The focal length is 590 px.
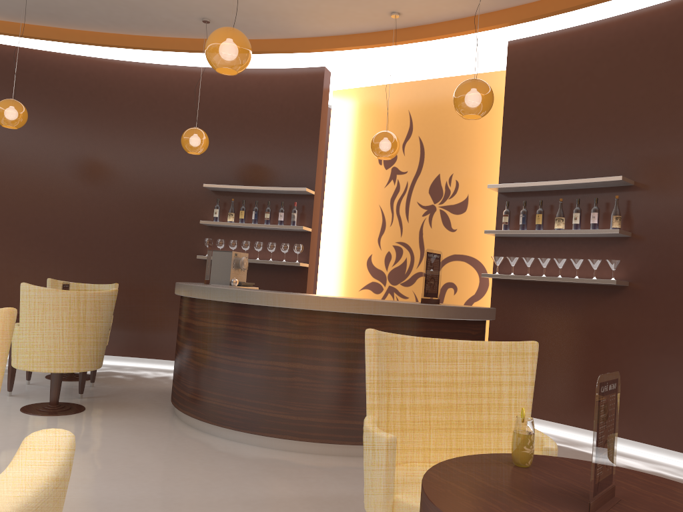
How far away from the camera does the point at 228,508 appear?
3035 mm

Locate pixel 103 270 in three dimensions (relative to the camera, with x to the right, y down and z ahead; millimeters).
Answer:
(-2948, 178, 7334)

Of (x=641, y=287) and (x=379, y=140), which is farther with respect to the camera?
(x=379, y=140)

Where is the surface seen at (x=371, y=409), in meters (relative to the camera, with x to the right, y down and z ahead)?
(0.12, 0.61, 2.37)

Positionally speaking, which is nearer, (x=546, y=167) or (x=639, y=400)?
(x=639, y=400)

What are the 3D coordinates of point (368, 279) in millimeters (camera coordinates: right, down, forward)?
(341, 299, 7463)

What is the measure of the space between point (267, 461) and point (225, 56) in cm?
261

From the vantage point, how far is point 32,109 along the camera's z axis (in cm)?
728

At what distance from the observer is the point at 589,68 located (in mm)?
5451

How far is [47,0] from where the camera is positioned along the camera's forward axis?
6379 mm

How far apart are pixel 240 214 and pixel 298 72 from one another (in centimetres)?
188

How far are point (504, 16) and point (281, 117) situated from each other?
283 centimetres

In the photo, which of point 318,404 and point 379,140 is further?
point 379,140

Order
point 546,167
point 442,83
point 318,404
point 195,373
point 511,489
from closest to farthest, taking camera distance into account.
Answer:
point 511,489 < point 318,404 < point 195,373 < point 546,167 < point 442,83

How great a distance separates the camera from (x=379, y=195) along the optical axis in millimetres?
7484

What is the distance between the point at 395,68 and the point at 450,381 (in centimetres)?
543

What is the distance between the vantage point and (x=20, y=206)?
284 inches

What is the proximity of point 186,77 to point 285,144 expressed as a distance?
1582mm

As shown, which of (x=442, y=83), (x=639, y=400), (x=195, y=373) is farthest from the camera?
(x=442, y=83)

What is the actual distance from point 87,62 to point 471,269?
212 inches

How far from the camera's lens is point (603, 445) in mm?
1492

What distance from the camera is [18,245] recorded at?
7.20 m

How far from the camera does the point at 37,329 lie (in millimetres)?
4468
